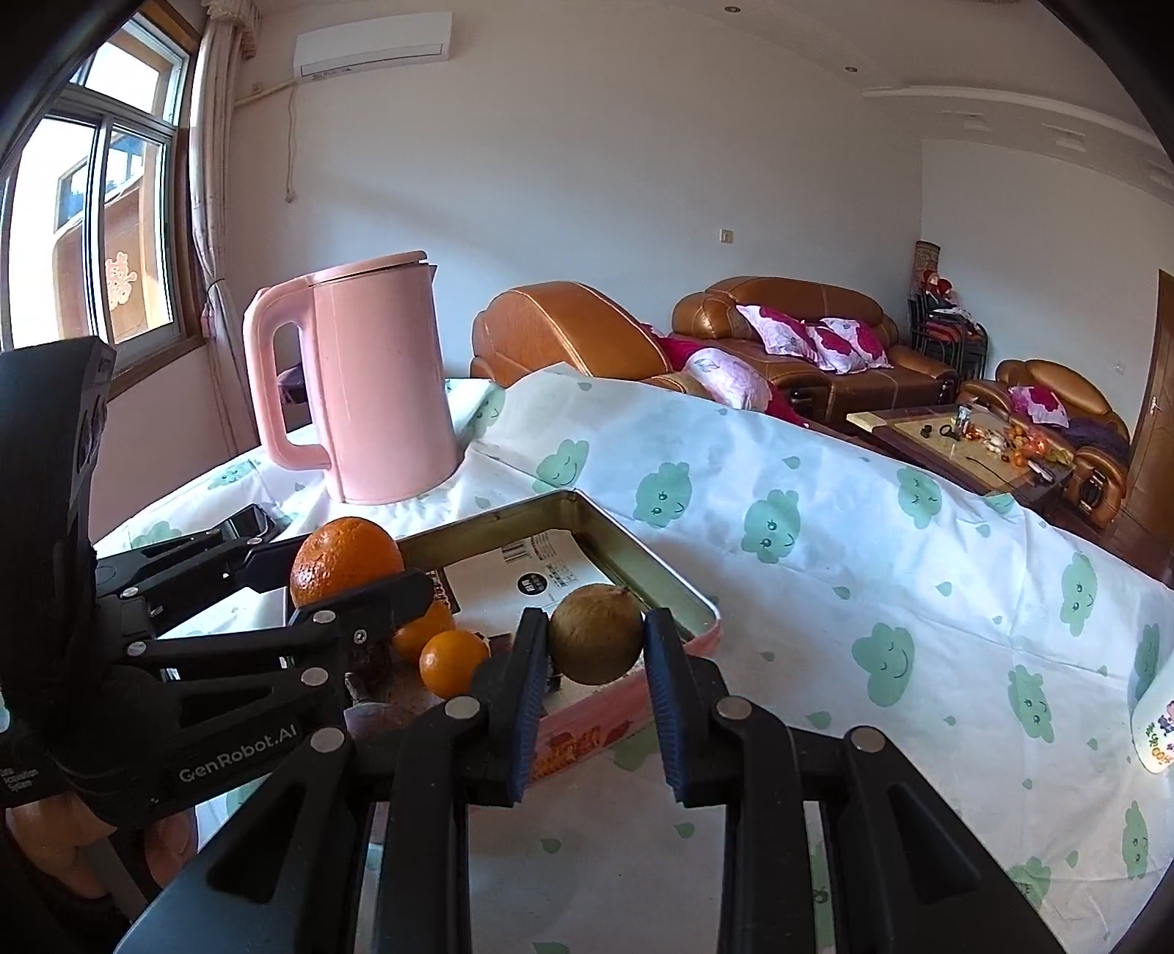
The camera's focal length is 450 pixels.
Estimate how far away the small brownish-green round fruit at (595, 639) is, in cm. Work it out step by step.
Physical size ≈ 2.7 cm
Edge pixels: (595, 584), (595, 685)
Size in the image = 685 − 584 = 101 px
Distance = focal length × physical size / size in the image = 450 × 2.7 / 101 = 12.0 cm
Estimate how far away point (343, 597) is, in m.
0.12
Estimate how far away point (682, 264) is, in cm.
238.1
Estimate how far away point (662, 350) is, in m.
1.24
